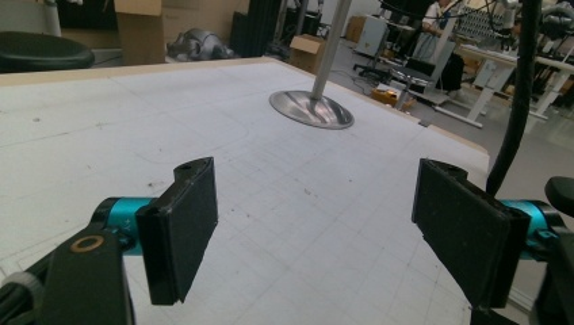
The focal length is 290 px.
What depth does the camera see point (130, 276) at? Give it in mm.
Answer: approximately 181 millimeters
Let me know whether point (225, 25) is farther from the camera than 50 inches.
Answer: yes
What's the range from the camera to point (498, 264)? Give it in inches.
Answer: approximately 3 inches
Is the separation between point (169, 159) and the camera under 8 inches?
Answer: no
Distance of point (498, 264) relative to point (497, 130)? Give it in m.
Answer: approximately 3.68 meters
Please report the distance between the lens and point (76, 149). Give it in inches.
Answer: approximately 11 inches
